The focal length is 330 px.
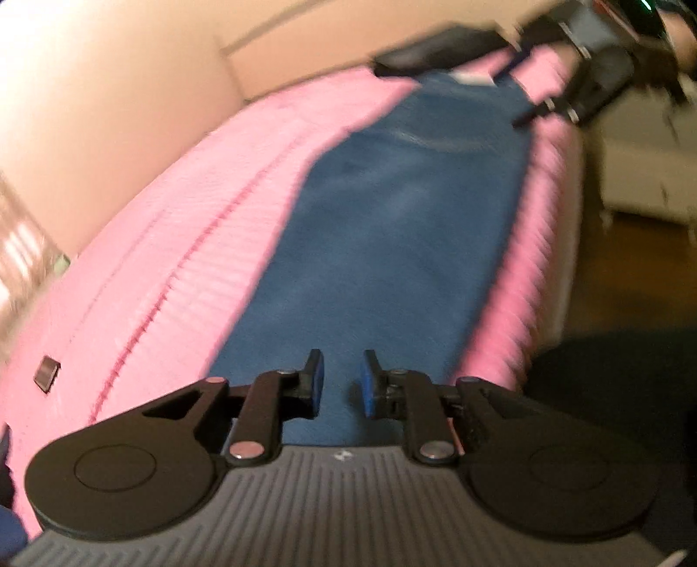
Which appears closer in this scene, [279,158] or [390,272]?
[390,272]

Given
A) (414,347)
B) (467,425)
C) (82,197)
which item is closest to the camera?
(467,425)

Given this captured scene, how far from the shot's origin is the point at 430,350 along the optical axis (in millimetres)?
197

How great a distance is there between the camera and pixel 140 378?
0.304 meters

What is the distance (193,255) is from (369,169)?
0.291 m

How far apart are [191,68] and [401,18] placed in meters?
1.039

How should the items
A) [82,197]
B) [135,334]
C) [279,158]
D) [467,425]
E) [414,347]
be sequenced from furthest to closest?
[82,197]
[279,158]
[135,334]
[414,347]
[467,425]

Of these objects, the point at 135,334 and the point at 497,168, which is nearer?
the point at 497,168

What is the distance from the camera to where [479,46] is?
611 millimetres

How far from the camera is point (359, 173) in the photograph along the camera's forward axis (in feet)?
1.120

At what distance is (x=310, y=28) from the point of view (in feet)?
3.318

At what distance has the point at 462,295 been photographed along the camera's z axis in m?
0.214

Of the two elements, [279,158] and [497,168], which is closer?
[497,168]

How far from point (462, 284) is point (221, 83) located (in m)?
1.681

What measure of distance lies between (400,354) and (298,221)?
0.190m

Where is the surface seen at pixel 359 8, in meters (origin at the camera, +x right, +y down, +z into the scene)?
(0.043, -0.977, 0.852)

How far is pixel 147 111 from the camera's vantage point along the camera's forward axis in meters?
1.121

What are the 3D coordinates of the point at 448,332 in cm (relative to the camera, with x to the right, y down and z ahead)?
(6.6, 3.3, 20.0)

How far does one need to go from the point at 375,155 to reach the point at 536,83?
41.8 cm

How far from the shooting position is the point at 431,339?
0.202 meters

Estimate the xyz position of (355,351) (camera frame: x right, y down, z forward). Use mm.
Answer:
(6, 48, 216)

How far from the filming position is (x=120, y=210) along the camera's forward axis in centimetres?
116.4

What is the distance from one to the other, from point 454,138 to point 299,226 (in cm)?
20.5
